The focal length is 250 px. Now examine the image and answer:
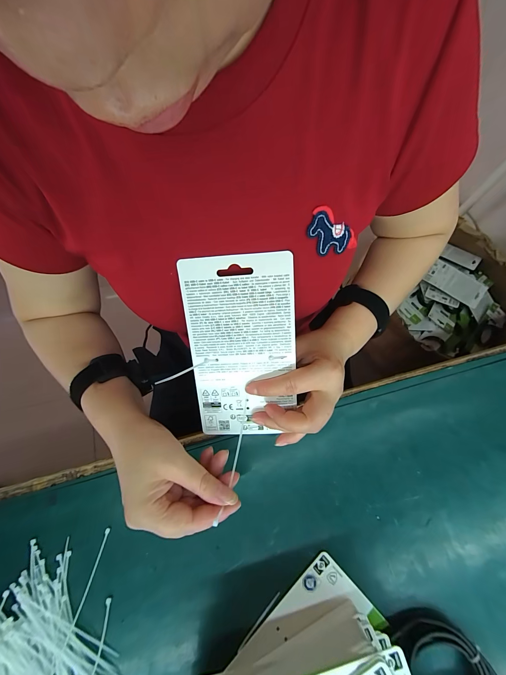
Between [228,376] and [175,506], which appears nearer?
[175,506]

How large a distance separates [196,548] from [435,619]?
24.6cm

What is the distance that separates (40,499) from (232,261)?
34.8 centimetres

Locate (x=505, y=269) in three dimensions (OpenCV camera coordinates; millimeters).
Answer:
(809, -217, 815)

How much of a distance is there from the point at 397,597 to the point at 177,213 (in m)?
0.421

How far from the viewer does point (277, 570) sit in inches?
10.62

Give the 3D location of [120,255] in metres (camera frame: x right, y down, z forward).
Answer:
(-0.113, -0.069, 0.217)

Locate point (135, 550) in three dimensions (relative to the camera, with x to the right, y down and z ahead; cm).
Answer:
(-12.8, 23.2, 27.8)

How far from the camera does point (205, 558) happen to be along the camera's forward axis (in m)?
0.275

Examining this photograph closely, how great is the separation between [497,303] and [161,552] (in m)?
1.119

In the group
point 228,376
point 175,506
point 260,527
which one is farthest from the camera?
point 260,527

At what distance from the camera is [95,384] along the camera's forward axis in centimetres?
25.6

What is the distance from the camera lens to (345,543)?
0.274m

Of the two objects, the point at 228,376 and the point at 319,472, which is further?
the point at 319,472

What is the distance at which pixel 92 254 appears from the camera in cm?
22.5

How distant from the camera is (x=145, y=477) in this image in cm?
20.3

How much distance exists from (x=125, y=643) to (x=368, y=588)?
0.251m

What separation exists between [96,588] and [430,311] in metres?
1.007

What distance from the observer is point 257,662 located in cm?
24.8

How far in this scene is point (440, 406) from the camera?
1.016 ft

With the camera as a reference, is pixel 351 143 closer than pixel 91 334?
Yes

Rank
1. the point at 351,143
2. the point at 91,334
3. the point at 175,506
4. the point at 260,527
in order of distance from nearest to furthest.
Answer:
the point at 351,143, the point at 175,506, the point at 260,527, the point at 91,334

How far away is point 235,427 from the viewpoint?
0.266 meters
